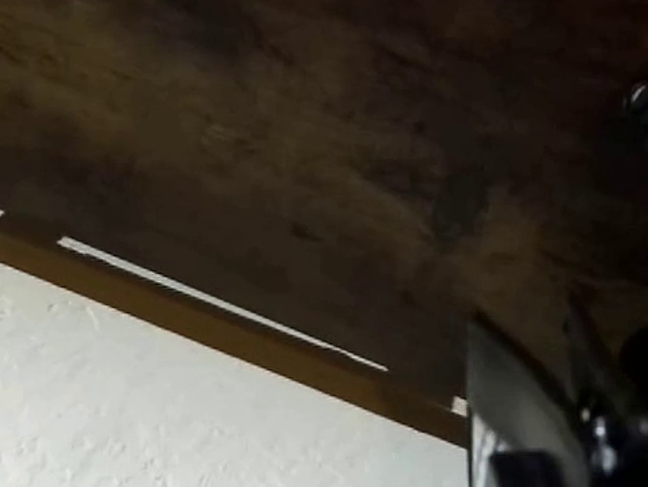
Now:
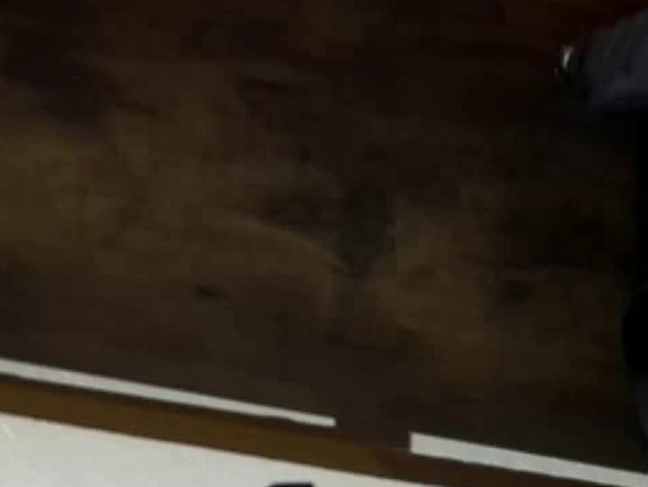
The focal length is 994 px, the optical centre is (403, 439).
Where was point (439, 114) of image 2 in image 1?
[553, 120]
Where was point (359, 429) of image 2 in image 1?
[408, 381]
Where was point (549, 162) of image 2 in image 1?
[643, 186]
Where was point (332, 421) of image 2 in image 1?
[385, 369]
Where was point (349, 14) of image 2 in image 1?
[491, 9]
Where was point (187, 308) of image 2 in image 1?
[279, 243]
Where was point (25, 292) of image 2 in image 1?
[134, 195]
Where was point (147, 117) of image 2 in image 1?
[282, 62]
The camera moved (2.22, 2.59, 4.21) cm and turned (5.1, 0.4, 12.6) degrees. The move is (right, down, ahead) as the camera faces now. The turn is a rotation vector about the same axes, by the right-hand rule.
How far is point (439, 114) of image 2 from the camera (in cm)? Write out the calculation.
Match in image 1: (553, 120)
Lens distortion: small
Corrected for the turn = (553, 120) rotated by (-5.1, -0.4, -12.6) degrees = (481, 191)
Disparity in y = 191 - 114 = 77 px
Pixels from centre = 191 - 439 = -248 px
Depth = (focal length * move down - pixels from centre * move ahead) / disparity = (994 * 2.59 - (-248) * 4.21) / 77 = (2574.46 - (-1044.08)) / 77 = 3618.54 / 77 = 47.0 cm
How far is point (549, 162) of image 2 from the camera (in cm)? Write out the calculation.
Match in image 1: (643, 186)
Lens distortion: small
Corrected for the turn = (643, 186) rotated by (-5.1, -0.4, -12.6) degrees = (581, 234)
Disparity in y = 234 - 162 = 72 px
Pixels from centre = 234 - 439 = -205 px
Depth = (focal length * move down - pixels from centre * move ahead) / disparity = (994 * 2.59 - (-205) * 4.21) / 72 = (2574.46 - (-863.05)) / 72 = 3437.51 / 72 = 47.7 cm
